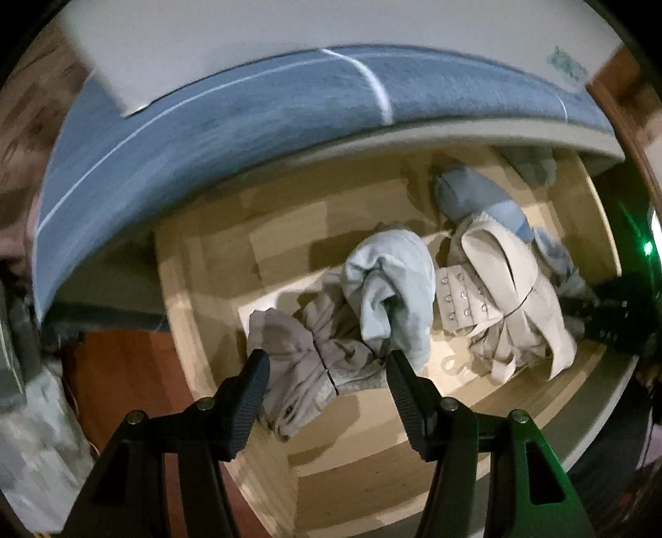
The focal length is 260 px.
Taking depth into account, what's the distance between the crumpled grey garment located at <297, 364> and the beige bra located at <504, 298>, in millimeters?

137mm

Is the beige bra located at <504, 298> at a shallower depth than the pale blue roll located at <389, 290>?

no

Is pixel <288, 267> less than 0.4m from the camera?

yes

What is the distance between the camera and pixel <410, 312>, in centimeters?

11.3cm

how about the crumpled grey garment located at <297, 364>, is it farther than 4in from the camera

yes

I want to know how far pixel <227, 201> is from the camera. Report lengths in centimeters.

19.3cm

